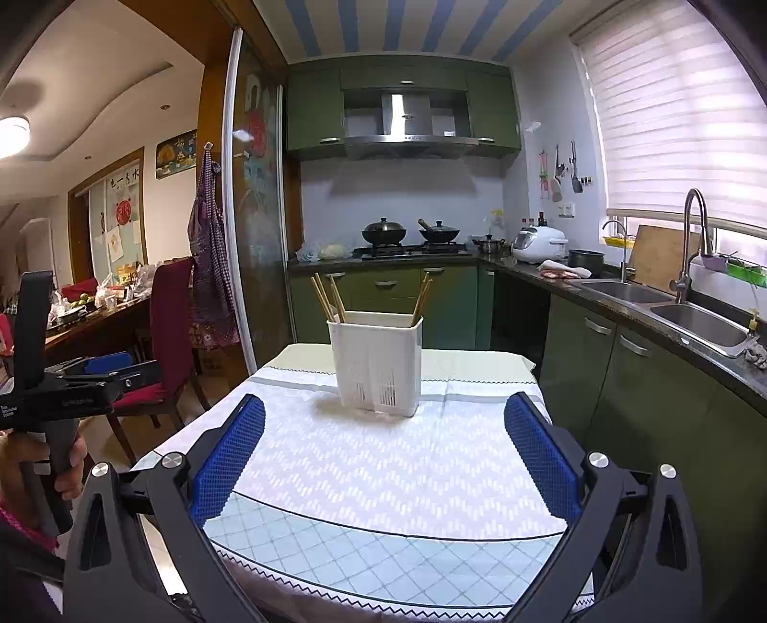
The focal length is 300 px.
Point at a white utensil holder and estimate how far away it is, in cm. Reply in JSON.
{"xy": [377, 349], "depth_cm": 43.9}
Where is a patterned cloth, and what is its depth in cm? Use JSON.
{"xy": [214, 318], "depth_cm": 134.1}
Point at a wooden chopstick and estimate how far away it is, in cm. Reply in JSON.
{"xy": [342, 308], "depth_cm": 50.0}
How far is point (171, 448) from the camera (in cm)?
36.5
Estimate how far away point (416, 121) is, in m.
1.85
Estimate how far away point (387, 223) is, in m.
2.04
